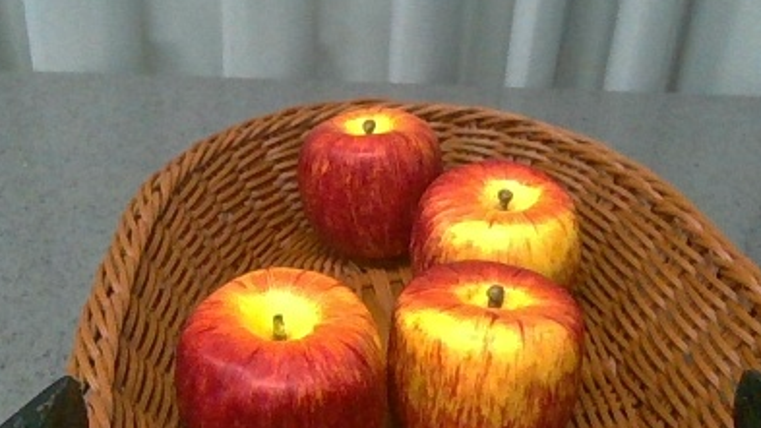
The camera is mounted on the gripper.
The red-and-yellow apple at (368, 161) — how far ahead of the fingertips along the approach axis? I need it in m.
Answer:
0.233 m
